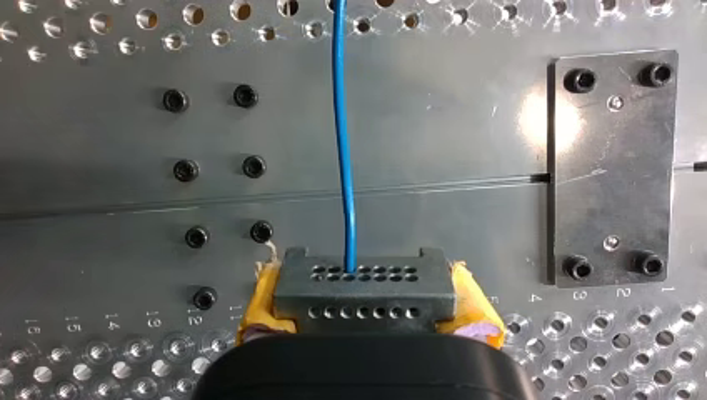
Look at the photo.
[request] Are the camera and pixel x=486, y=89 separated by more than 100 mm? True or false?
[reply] True.
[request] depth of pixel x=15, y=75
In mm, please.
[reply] 219 mm.
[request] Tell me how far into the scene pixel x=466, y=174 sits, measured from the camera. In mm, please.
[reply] 222 mm.
